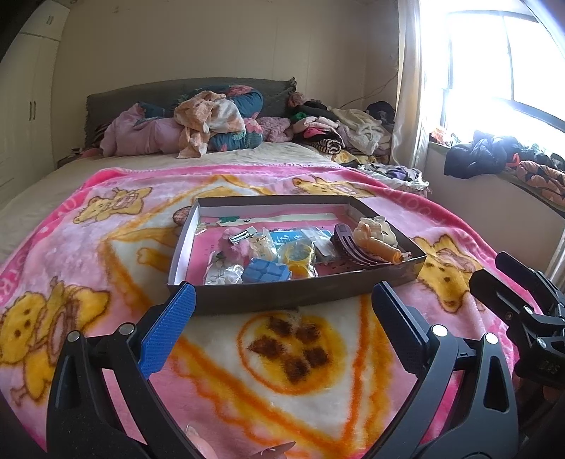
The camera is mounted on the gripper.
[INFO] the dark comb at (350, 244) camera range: 0.26 metres
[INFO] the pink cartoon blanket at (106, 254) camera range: 0.24 metres
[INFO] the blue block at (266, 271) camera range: 0.21 metres
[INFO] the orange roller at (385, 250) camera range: 0.23 metres
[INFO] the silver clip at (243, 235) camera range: 0.25 metres
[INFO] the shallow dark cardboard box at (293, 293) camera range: 0.20 metres
